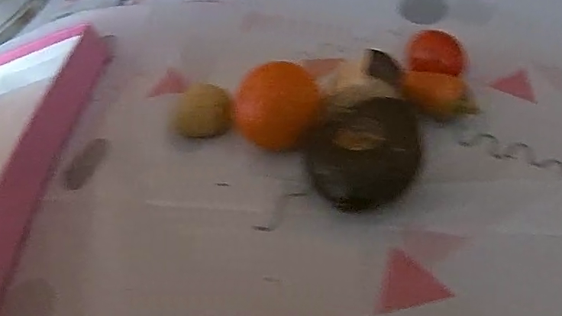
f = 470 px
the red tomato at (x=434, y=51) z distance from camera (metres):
0.210
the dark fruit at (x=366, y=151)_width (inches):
1.7
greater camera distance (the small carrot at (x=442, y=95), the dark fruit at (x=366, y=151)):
small carrot
